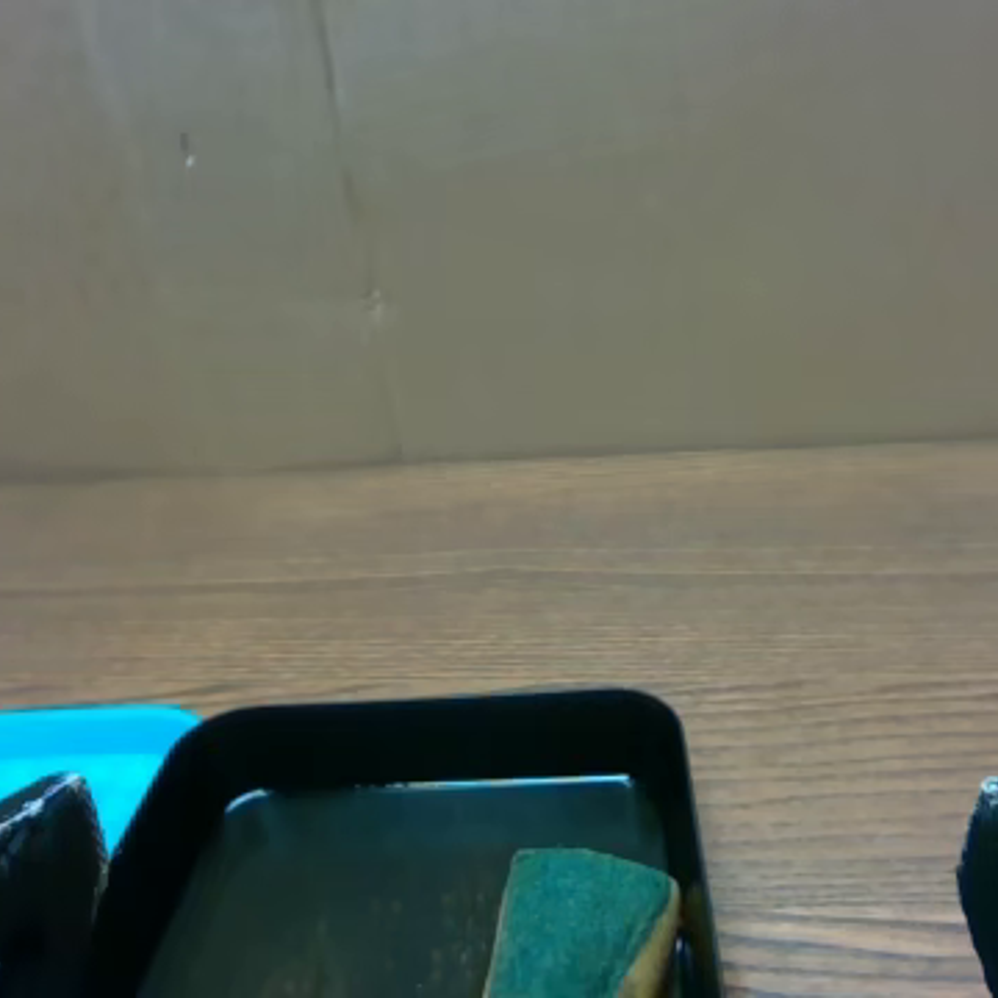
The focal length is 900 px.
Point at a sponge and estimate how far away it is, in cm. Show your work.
Position in the image: (578, 930)
Opposite edges: (500, 923), (675, 923)
Span in pixels = 675 - 500 = 175 px
Physical span ≈ 5.1 cm
Distance from the camera = focal length * physical span / span in pixels = 900 * 5.1 / 175 = 26.2 cm
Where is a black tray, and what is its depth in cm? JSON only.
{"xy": [428, 727], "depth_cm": 34.2}
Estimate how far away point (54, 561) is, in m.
0.571
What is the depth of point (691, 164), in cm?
54.2
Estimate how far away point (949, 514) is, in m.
0.515
